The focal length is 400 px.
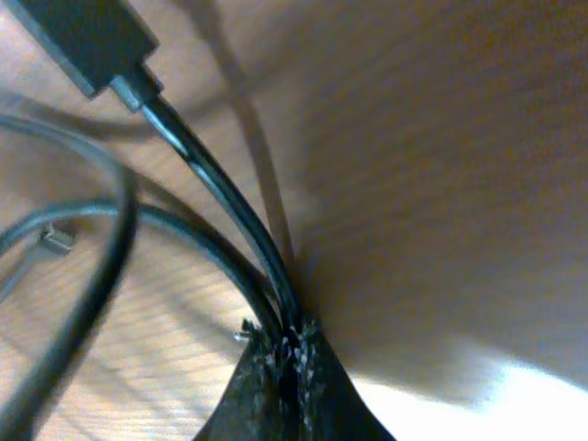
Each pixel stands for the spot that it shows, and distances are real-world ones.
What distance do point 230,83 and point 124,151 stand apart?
1.57 inches

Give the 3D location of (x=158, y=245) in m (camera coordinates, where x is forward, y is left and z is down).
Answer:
(0.109, 0.038, 0.007)

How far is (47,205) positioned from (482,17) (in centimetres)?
13.4

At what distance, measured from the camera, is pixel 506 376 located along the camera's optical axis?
0.076 metres

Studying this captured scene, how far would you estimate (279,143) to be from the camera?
8.0 centimetres

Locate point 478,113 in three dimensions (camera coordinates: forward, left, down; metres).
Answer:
(0.062, -0.028, -0.016)

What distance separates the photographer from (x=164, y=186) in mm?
100

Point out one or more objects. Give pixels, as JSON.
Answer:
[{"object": "thin black cord", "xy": [218, 184]}]

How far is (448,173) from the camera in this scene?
67mm

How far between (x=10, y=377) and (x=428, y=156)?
25.1 cm

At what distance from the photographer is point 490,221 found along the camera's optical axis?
67 mm

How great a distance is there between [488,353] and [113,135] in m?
0.100

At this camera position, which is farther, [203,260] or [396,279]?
[203,260]

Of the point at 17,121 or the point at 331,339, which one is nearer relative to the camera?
the point at 331,339

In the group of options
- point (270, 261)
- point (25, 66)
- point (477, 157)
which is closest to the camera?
point (477, 157)

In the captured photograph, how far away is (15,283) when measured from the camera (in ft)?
0.539

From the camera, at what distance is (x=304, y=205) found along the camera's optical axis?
8.3cm

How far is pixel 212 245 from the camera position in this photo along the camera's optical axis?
0.097 m
